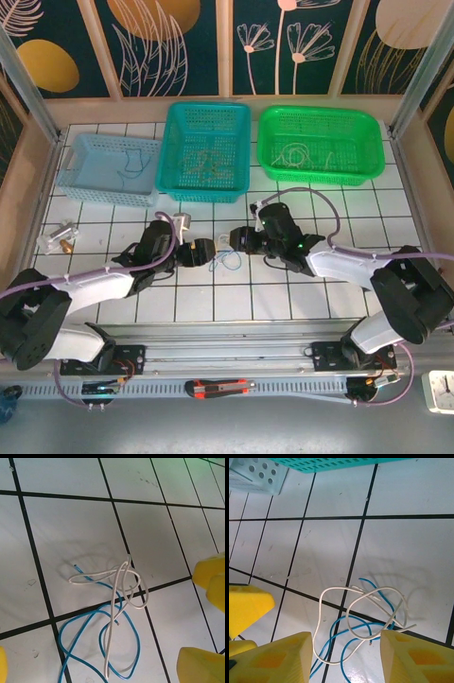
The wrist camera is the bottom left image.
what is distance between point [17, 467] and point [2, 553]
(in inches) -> Roughly 3 inches.
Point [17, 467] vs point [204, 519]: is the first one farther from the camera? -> No.
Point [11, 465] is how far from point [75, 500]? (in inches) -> Roughly 2 inches.
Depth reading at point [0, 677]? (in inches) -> Roughly 3 inches.
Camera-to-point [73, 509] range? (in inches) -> Roughly 8 inches.
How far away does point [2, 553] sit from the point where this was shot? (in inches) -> Roughly 6 inches.
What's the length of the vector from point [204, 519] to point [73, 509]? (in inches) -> Roughly 10 inches.
